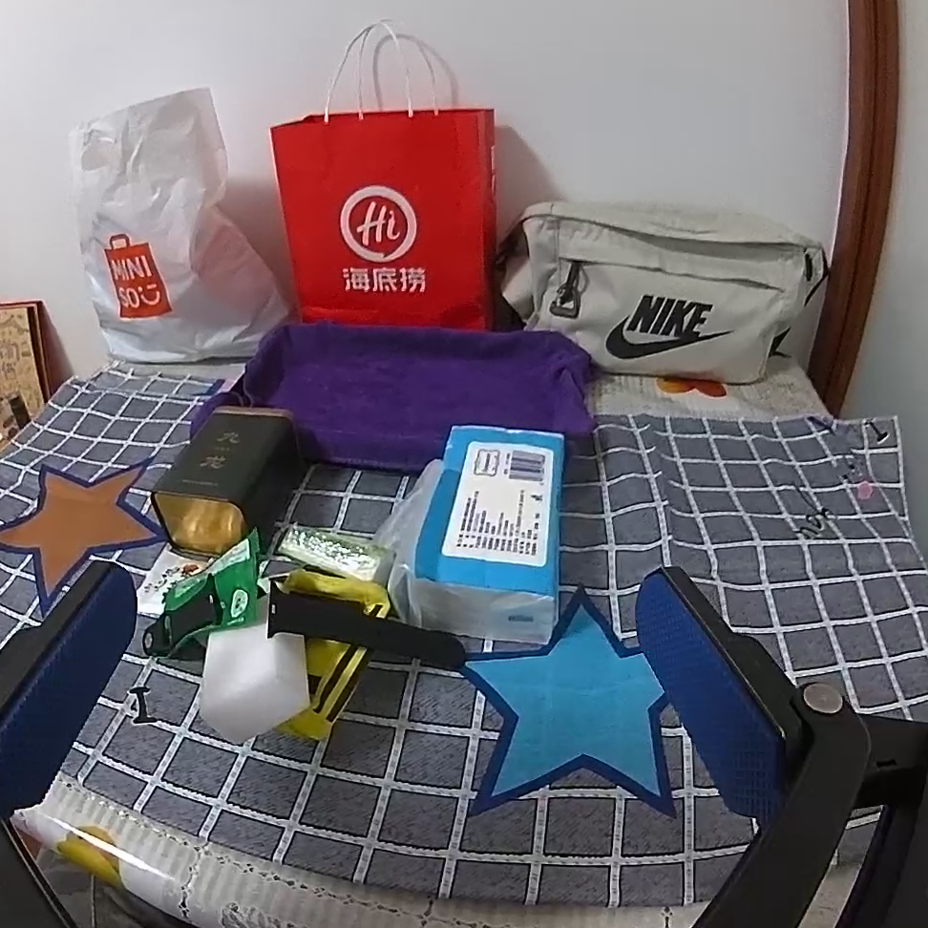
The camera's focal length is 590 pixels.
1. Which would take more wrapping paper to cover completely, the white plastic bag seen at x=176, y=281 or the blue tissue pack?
The white plastic bag.
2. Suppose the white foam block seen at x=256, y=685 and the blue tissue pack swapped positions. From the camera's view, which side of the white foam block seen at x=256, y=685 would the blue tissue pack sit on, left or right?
Left.
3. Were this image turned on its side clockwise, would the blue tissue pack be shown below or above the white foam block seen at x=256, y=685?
Below.
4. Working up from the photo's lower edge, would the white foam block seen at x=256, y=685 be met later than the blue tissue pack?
No.
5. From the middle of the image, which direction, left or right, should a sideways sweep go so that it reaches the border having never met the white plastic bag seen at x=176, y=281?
Right.
